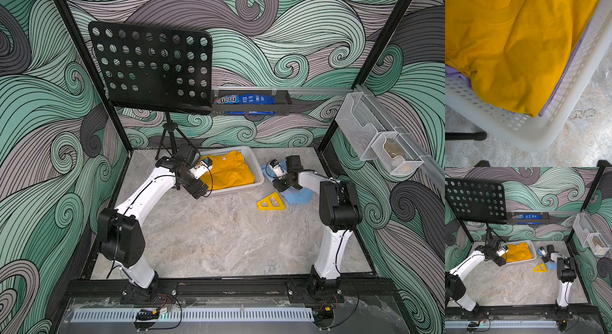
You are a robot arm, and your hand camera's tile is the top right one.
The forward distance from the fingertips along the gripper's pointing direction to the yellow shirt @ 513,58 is 12.9 cm.
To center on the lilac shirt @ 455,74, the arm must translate left.
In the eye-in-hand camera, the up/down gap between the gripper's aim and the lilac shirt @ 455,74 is 3.6 cm up.
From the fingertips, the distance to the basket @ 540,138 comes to 5.8 cm.
